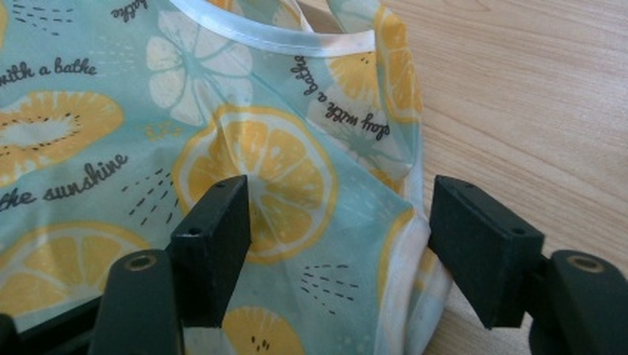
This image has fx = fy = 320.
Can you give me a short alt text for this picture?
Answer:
A black gripper reaches over a light blue fruit-print fabric item on a wooden surface.
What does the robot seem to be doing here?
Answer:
Handling a piece of fabric
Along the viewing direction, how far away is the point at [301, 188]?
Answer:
10.1 centimetres
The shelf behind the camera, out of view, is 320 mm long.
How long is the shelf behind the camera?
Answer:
320 mm
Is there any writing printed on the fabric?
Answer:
Yes, there is.
